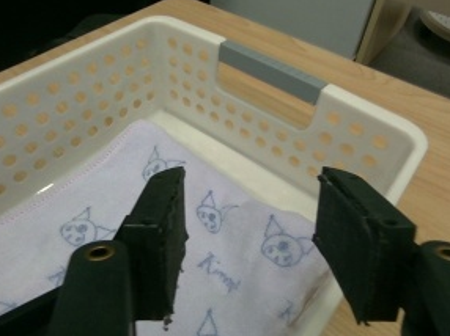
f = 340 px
Locate the grey handle bar with one point. Answer: (271, 73)
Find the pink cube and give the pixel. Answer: not found
